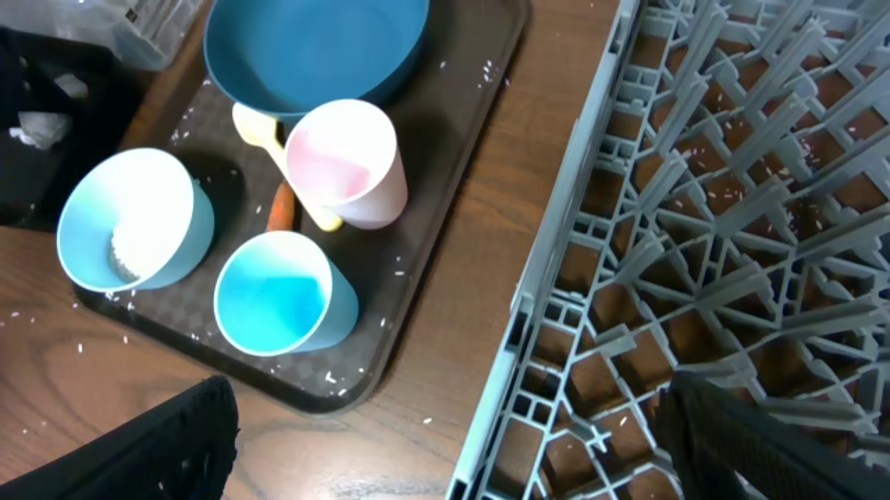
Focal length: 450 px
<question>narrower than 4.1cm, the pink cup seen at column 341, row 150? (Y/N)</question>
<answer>N</answer>
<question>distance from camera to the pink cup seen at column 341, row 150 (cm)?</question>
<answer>Maybe 33.5cm.</answer>
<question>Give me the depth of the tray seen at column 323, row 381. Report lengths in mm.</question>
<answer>It's 337mm away.</answer>
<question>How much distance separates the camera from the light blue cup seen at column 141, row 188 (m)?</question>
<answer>That's 0.389m.</answer>
